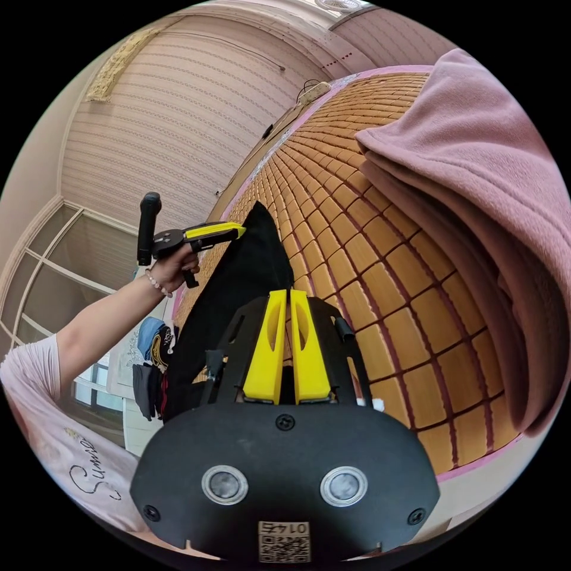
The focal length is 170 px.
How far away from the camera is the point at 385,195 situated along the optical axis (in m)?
0.117

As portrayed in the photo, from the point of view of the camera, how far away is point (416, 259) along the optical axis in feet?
0.300

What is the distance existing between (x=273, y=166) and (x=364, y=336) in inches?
21.30

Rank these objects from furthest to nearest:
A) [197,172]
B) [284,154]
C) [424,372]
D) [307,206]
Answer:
1. [197,172]
2. [284,154]
3. [307,206]
4. [424,372]

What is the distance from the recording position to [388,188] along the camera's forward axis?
0.102 meters

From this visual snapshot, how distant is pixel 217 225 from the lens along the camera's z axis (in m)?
0.284

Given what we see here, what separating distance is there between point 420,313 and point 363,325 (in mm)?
41

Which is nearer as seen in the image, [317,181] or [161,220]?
[317,181]

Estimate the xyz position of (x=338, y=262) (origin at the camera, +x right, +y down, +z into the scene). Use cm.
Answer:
(5.0, -2.5, 14.6)

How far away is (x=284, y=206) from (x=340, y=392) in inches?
11.32

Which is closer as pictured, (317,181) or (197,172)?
(317,181)

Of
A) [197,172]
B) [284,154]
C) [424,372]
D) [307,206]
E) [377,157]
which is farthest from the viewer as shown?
[197,172]

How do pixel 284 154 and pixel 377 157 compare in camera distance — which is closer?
pixel 377 157

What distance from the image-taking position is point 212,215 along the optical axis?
1.360m

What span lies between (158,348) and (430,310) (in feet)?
3.566

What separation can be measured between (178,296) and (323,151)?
5.473 ft

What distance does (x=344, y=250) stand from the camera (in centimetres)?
14.6

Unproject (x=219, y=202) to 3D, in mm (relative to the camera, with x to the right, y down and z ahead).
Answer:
(-589, -794, 1324)

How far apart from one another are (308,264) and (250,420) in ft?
0.510

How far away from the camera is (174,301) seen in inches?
56.49

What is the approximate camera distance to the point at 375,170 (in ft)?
0.359

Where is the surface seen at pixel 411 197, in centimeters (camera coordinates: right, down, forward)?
(8.6, -6.3, 8.2)

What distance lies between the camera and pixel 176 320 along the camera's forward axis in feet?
3.585
